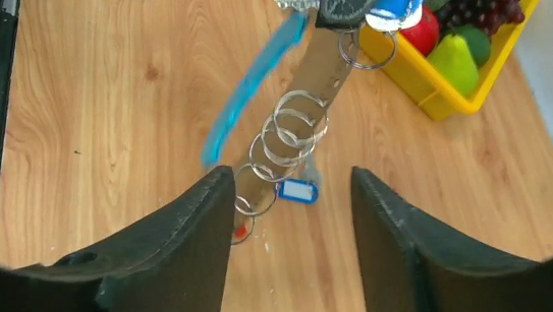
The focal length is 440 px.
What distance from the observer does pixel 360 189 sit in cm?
13.4

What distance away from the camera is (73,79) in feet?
1.289

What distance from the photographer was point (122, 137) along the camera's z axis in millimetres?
391

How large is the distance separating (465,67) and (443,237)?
48.0 centimetres

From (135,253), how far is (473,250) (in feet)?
0.200

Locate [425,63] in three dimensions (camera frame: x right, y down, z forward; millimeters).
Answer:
(175, -109, 499)

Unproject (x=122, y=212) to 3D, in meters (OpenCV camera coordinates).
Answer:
(-0.126, 0.046, 0.367)

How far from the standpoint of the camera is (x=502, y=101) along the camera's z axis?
0.638 metres

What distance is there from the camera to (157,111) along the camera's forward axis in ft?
1.357

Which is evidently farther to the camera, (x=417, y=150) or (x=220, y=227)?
(x=417, y=150)

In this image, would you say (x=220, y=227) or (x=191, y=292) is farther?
(x=220, y=227)

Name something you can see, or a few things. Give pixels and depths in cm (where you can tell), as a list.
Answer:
- chain (287, 131)
- blue tag (297, 192): 43.5 cm

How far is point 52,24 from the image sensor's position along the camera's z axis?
404mm

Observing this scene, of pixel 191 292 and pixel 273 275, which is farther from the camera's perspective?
pixel 273 275

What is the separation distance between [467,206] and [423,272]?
50.4cm

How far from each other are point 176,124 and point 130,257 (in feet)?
1.143

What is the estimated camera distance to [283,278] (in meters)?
0.400

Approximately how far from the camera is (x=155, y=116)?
1.347ft
